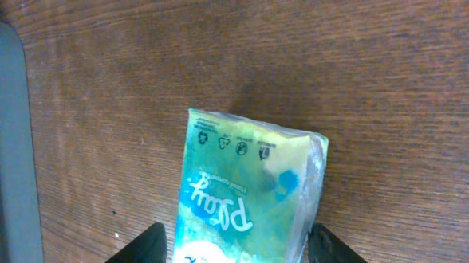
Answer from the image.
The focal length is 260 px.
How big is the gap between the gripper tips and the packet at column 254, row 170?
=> The fingertips are 0.031 m from the packet at column 254, row 170.
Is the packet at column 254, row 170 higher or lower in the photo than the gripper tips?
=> In the photo, the packet at column 254, row 170 appears higher than the gripper tips.
